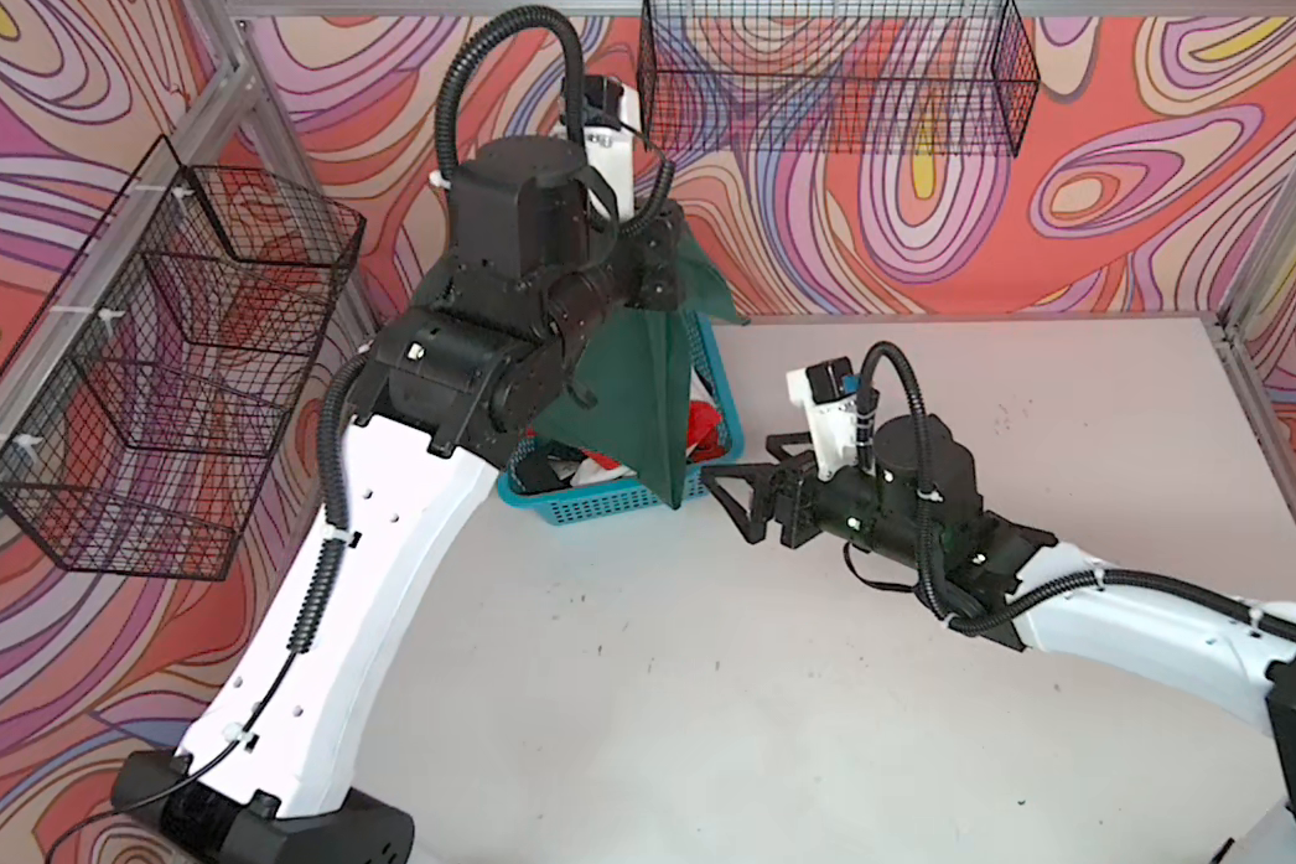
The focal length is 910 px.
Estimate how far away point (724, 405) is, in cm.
101.8
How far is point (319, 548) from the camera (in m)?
0.43
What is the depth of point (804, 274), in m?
1.24
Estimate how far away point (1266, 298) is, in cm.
123.0
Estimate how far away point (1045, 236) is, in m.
1.20
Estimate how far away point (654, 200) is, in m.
0.53
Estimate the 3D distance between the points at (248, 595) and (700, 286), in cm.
66.7
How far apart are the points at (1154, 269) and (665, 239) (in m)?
0.90
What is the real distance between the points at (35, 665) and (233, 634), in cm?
27.7
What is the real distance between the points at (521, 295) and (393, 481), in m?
0.11
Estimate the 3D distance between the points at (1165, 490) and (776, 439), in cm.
53.2
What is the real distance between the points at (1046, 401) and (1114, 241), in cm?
23.4
